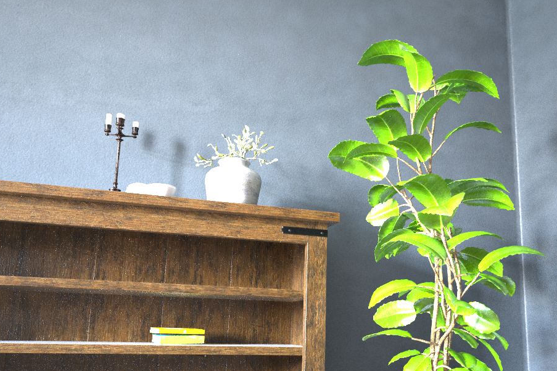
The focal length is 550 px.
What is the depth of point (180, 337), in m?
2.189
